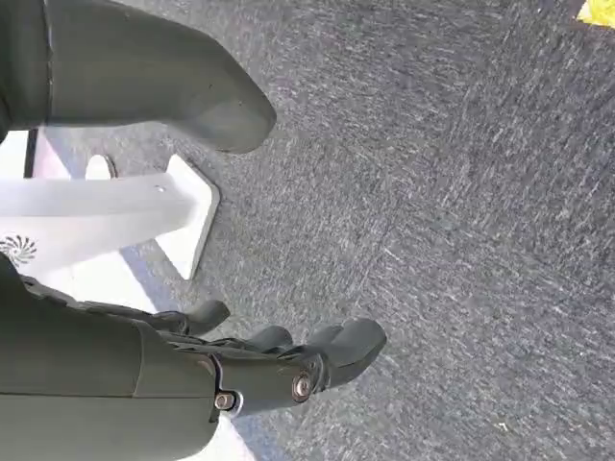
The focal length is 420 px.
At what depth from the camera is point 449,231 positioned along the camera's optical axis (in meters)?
0.781

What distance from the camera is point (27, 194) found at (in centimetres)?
97.6

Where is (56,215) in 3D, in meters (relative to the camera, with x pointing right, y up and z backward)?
(-0.620, 0.037, -0.970)

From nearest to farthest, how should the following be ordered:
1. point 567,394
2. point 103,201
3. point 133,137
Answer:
point 567,394, point 103,201, point 133,137

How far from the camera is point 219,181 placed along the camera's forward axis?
48.82 inches

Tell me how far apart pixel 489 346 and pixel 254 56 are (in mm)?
878

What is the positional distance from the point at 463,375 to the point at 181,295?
0.971 metres

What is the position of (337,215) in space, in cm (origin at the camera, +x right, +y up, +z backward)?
(6.5, 3.3, -94.7)

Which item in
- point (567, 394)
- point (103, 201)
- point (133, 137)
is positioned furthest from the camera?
point (133, 137)

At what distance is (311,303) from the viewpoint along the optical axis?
1011 millimetres

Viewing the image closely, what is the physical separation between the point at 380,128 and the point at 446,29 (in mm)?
207

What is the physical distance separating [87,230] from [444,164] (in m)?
0.877

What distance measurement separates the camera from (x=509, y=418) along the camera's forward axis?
72.4 centimetres

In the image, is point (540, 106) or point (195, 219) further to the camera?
point (195, 219)

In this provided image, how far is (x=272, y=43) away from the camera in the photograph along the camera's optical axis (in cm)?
104.8

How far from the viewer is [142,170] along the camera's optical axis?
154.5 cm

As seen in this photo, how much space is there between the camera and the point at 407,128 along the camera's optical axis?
2.706ft

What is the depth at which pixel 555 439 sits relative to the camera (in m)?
0.681

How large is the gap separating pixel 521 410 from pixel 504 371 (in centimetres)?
6.5

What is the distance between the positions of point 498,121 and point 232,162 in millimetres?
715

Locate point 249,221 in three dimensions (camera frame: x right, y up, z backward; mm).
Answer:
(-164, 25, -1153)

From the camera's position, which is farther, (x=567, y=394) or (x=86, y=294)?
(x=86, y=294)

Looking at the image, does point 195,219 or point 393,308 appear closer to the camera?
point 393,308
